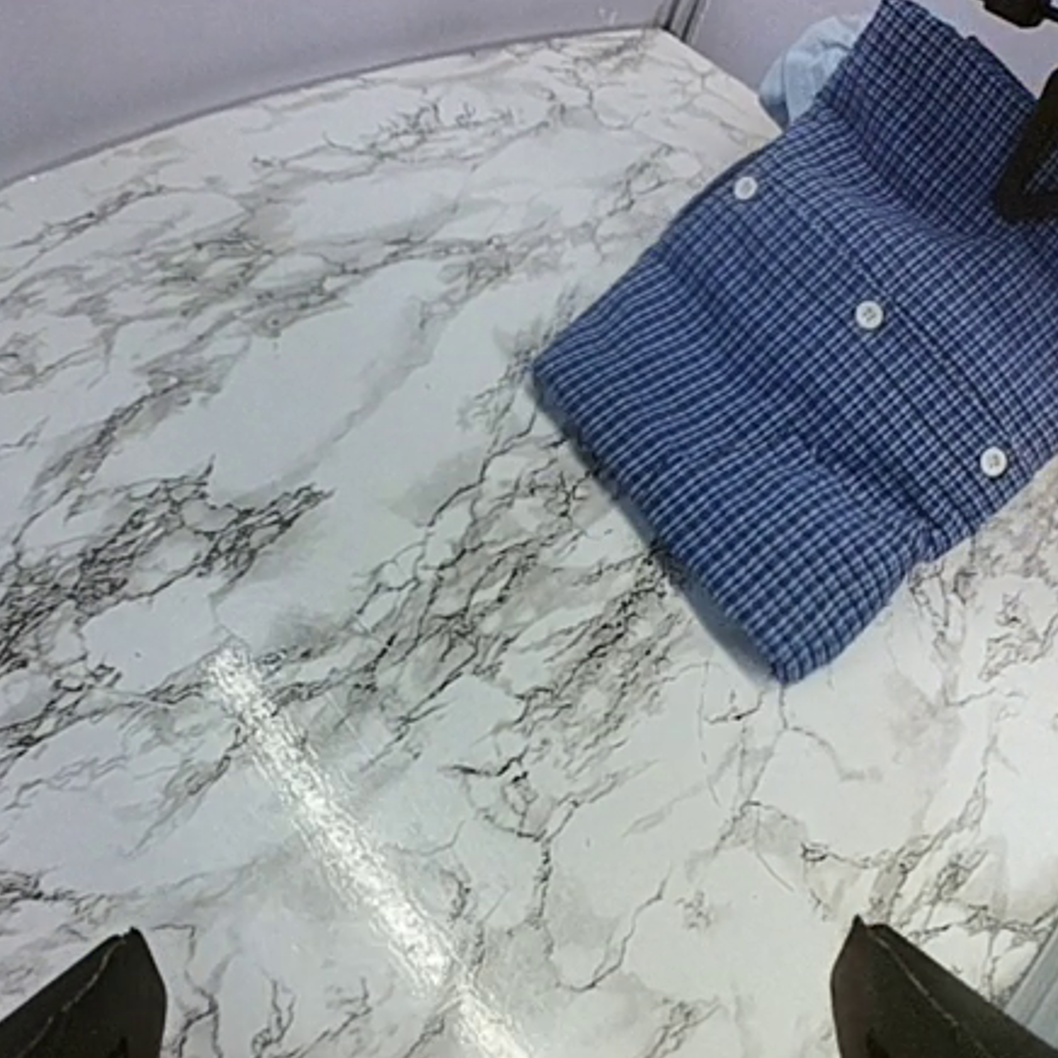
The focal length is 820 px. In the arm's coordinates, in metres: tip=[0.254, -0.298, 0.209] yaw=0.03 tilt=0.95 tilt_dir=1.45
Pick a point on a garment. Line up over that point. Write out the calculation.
Garment: at (845, 360)
Where the gripper would land: (392, 981)
Error right in the image ≈ 0.187 m
Error up in the image ≈ 0.248 m
Image right, in the arm's axes = (cos(yaw), sin(yaw)) = (cos(0.03), sin(0.03)) = (1.000, 0.030)
Image up, in the arm's axes = (-sin(yaw), cos(yaw)) = (-0.030, 1.000)
Move = error right × image right + error up × image up = 0.187 × (1.000, 0.030) + 0.248 × (-0.030, 1.000) = (0.180, 0.254) m
Goal = tip + move = (0.254, -0.298) + (0.180, 0.254) = (0.434, -0.044) m
Distance to move = √(0.180² + 0.254²) = 0.311 m
Already lined up (within 0.02 m)? 0.311 ≥ 0.02, so no
